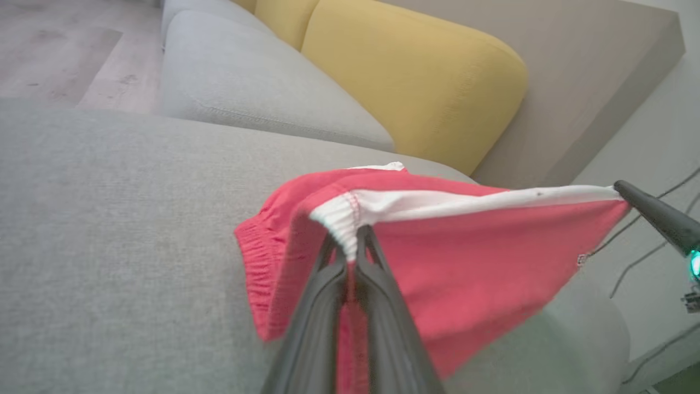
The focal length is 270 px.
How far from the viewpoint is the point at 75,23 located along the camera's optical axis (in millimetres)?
1432

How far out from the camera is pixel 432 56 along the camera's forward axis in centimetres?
74.7

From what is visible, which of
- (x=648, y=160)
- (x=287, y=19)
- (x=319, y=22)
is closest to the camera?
(x=648, y=160)

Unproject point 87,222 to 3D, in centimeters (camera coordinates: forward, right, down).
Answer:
(16.5, -16.9, 0.9)

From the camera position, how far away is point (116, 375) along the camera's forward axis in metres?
0.117

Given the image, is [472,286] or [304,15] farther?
[304,15]

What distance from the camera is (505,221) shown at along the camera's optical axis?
5.82 inches

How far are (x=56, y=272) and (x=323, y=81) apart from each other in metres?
0.920

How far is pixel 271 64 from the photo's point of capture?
0.776 metres

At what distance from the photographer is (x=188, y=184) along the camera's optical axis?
0.227 metres

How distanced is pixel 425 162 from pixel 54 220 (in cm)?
57.9

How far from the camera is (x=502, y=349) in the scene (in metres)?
0.237

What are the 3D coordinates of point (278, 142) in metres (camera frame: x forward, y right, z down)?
(0.367, -0.100, -0.092)

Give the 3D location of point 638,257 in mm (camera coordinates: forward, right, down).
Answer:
(733, 832, 141)

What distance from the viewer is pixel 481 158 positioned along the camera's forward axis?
2.960 ft

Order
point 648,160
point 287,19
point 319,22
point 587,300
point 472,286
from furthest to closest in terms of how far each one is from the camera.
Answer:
point 287,19 > point 319,22 > point 648,160 > point 587,300 > point 472,286

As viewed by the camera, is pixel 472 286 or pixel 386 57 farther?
pixel 386 57

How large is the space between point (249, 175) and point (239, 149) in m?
0.059

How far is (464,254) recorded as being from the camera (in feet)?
0.458

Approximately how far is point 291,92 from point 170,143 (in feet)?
1.452

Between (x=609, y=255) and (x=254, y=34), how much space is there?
4.847ft

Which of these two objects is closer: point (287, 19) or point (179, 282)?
point (179, 282)

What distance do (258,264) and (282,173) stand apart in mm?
150
